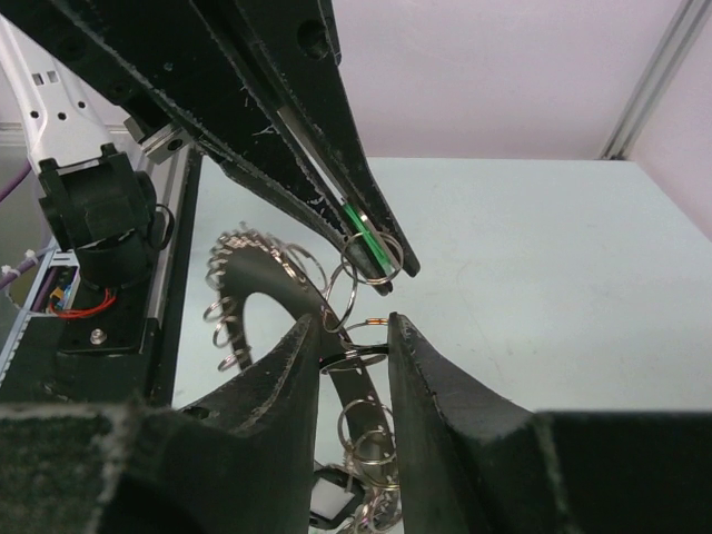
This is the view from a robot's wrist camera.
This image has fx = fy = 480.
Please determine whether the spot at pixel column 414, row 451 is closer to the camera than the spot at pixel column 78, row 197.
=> Yes
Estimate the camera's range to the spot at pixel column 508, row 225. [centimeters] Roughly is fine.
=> Approximately 65 cm
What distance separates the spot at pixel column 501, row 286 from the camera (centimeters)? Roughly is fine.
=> Approximately 56 cm
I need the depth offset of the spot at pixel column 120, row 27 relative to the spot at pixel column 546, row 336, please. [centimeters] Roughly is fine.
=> Approximately -42 cm
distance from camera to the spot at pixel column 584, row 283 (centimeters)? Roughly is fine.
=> Approximately 58 cm
